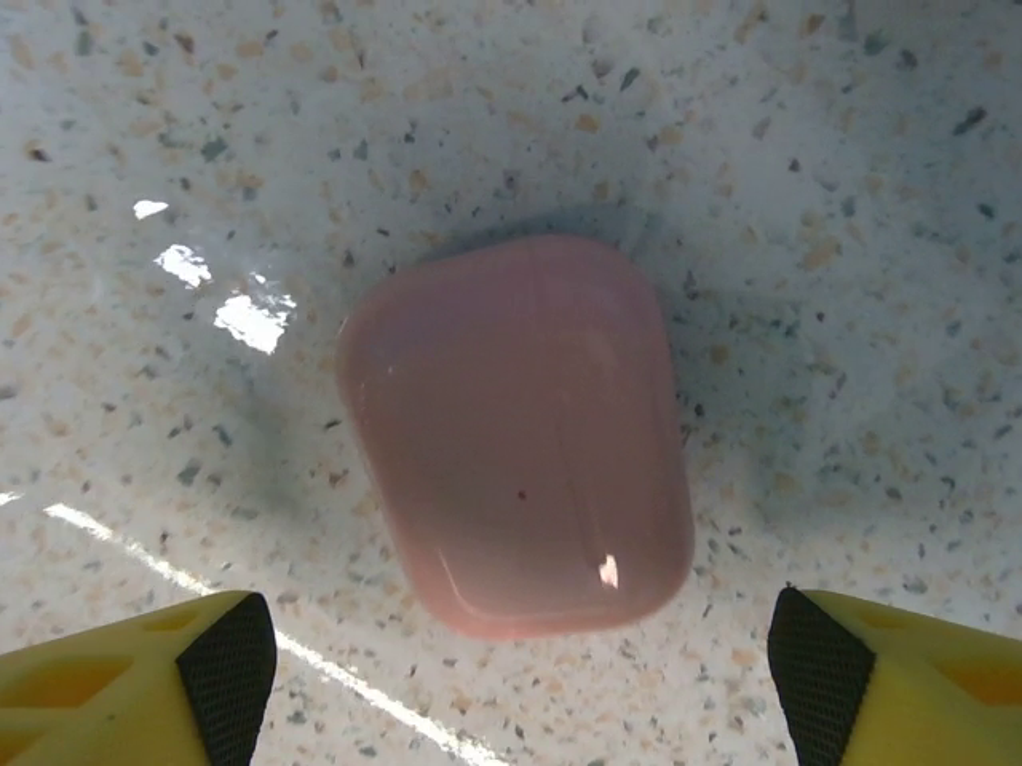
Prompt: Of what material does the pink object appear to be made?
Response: It appears to be made of smooth, glossy plastic.

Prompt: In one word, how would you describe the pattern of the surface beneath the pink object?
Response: Speckled

Prompt: What is the distance between the camera and the salmon-pink charging case at (x=519, y=431)? In cm, please.
Response: 9.4

Prompt: What gripper opening do I need for the salmon-pink charging case at (x=519, y=431)? In cm, please.
Response: 4.8

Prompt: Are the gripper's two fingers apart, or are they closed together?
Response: They are apart.

